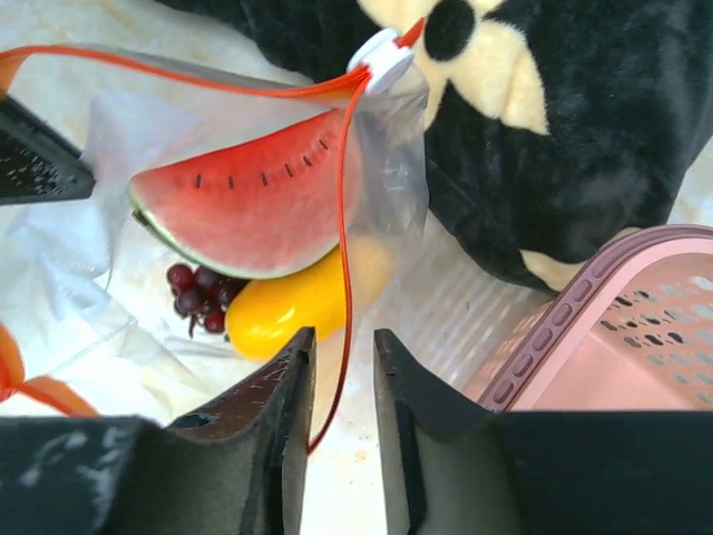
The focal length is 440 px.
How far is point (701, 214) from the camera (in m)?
0.380
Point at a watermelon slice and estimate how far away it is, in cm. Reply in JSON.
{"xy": [248, 208], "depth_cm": 23.7}
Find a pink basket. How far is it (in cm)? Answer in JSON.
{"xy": [622, 342], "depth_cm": 34.6}
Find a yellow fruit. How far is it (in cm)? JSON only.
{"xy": [265, 314], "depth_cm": 26.6}
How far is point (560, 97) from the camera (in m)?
0.241
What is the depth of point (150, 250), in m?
0.381
